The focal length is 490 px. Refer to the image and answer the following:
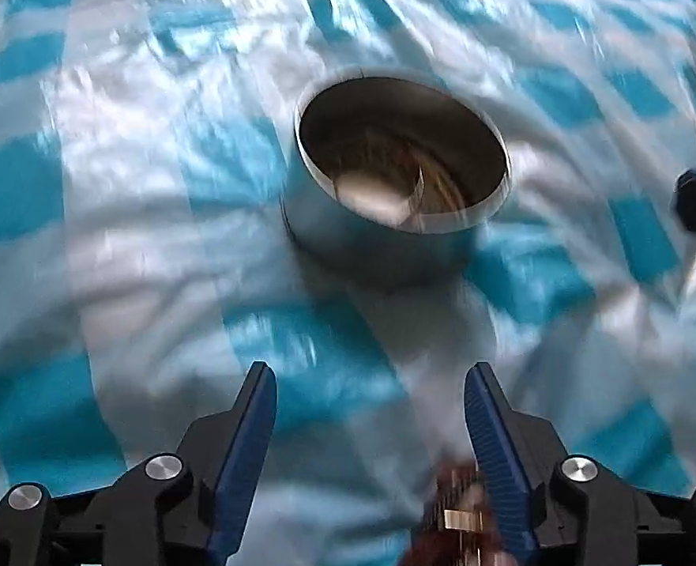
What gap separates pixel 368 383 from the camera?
0.18m

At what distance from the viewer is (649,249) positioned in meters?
0.26

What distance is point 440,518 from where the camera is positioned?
0.15m

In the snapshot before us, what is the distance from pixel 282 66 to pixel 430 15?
12.6cm

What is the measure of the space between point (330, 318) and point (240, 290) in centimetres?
3.8

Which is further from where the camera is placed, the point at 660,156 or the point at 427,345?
the point at 660,156

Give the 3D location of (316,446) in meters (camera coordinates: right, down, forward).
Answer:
(-0.012, 0.059, 0.170)

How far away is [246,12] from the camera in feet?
0.94

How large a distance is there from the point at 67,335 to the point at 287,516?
0.11 m

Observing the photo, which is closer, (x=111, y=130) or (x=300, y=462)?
(x=300, y=462)

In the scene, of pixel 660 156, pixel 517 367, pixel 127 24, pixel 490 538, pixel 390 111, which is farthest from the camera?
pixel 660 156

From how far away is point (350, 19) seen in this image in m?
0.30

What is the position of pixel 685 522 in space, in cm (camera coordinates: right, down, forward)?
(5.8, 4.3, 6.3)

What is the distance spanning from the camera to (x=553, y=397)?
199 millimetres

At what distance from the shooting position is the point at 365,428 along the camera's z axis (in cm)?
17.4

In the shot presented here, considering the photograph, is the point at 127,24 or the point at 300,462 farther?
the point at 127,24

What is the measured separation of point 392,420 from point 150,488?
11.8 cm

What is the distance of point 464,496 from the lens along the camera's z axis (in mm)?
166

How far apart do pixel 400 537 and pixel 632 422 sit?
0.12 m

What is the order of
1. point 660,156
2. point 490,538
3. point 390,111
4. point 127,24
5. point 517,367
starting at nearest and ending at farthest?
point 490,538 < point 517,367 < point 390,111 < point 127,24 < point 660,156

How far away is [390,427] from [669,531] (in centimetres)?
12.2

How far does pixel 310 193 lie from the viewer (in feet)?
0.61

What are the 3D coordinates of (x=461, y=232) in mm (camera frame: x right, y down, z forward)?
(45, -20, 190)
